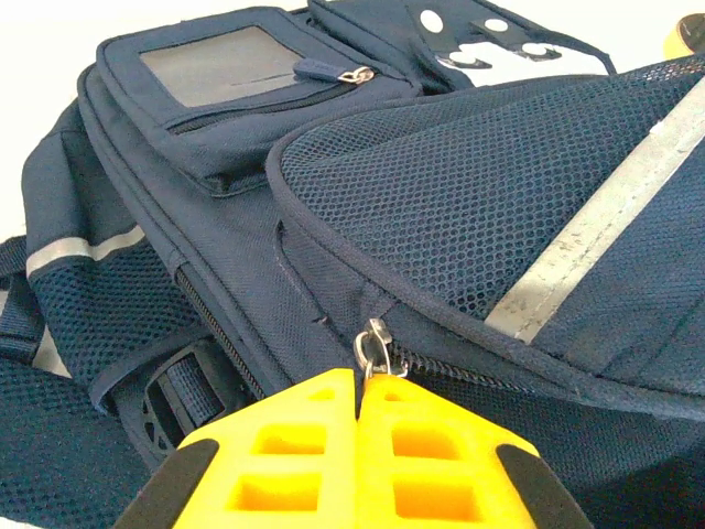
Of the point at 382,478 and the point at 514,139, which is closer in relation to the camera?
the point at 382,478

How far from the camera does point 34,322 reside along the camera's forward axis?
211mm

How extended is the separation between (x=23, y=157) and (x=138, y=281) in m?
0.151

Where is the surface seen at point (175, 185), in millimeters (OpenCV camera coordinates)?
(-72, -31, 176)

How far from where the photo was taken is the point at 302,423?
7.1 centimetres

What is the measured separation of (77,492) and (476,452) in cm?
17.8

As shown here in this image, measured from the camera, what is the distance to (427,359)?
0.094 m

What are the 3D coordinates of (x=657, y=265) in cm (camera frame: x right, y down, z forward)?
(6.9, 0.1, 9.6)

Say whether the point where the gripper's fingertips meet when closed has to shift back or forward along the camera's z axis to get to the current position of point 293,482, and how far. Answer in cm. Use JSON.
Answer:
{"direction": "back", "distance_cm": 3.7}

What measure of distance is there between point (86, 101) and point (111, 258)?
0.264ft

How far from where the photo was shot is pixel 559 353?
0.285ft

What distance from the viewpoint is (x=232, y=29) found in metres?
0.245

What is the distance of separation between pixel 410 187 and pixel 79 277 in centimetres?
16.9

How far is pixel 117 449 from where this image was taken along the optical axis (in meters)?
0.181

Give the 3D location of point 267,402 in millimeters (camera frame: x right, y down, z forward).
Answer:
(-15, 25, 76)

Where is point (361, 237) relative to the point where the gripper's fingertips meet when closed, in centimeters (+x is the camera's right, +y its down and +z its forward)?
(0.2, -3.6, 1.2)

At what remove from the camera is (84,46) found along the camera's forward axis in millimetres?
336

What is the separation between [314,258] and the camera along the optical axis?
0.383 feet

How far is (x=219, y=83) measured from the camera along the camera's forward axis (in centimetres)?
20.9

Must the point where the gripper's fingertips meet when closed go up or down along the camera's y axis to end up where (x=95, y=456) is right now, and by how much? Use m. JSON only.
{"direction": "down", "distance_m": 0.052}

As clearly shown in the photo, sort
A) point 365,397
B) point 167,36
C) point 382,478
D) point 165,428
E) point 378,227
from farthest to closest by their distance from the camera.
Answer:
point 167,36 → point 165,428 → point 378,227 → point 365,397 → point 382,478

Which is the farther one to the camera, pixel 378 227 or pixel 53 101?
pixel 53 101

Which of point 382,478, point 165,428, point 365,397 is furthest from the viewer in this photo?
point 165,428

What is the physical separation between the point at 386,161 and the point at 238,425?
8.1 centimetres

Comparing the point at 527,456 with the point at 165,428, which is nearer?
the point at 527,456

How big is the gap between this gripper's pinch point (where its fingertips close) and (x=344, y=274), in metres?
0.029

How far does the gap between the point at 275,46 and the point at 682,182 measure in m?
0.205
